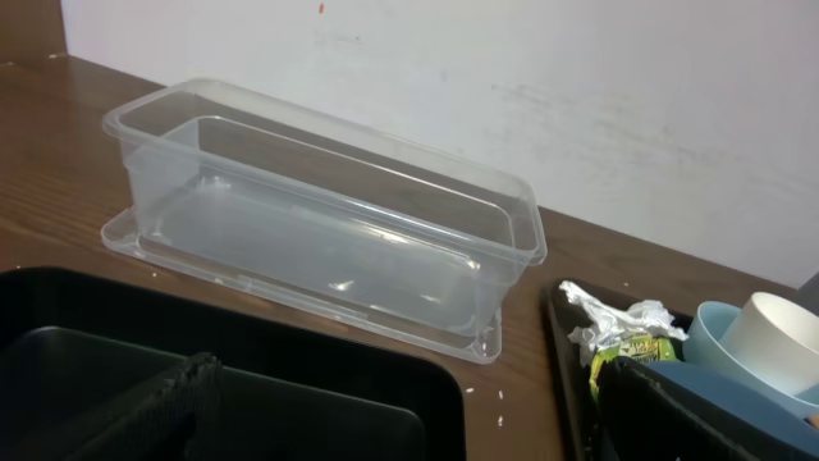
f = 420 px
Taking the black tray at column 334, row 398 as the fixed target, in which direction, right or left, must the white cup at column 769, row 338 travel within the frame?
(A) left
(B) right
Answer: A
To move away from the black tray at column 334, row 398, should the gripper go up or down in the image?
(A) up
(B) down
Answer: A
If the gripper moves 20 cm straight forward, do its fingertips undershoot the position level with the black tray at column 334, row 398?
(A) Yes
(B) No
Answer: B
